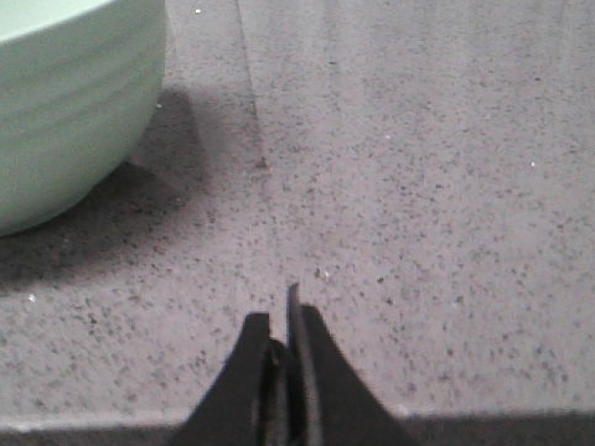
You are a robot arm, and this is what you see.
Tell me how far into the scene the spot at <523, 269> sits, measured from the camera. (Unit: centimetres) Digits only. 22.5
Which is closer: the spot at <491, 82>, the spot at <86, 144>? spot at <86, 144>
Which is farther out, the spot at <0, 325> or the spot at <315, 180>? spot at <315, 180>
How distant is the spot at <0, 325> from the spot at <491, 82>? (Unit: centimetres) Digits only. 28.2
